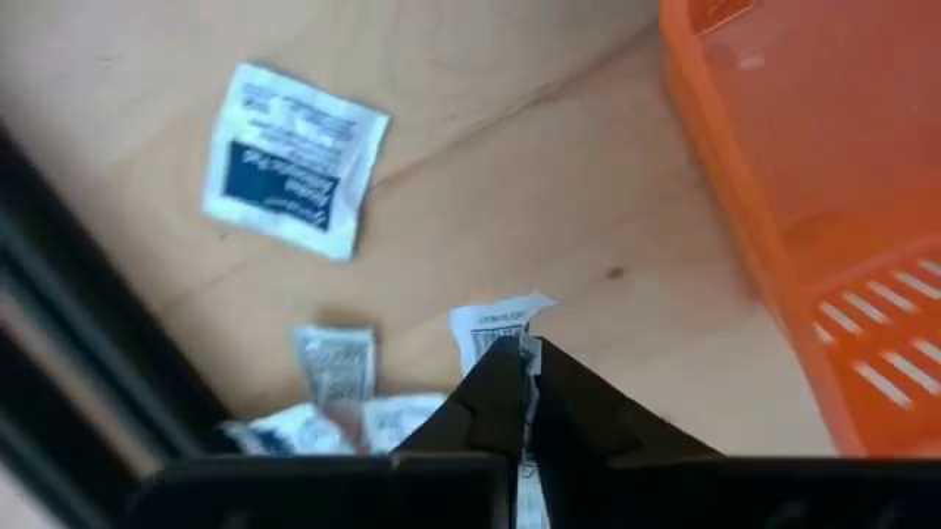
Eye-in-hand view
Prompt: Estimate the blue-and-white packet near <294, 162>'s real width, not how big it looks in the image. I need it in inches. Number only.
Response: 1.9

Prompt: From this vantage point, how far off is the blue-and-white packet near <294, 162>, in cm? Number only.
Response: 14.1

